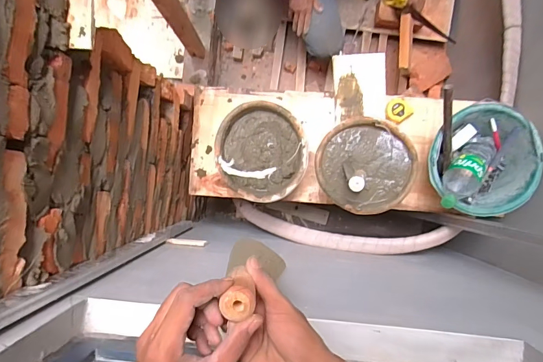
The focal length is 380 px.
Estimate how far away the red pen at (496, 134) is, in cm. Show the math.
Edge pixels: (492, 117), (499, 151)
True size parallel to the image plane ≈ 9.2 cm
Apparent size = √((499 − 492)² + (151 − 117)²) = 35 px
Depth = focal length × true size ÷ apparent size = 380 × 9.2 ÷ 35 = 99.9 cm
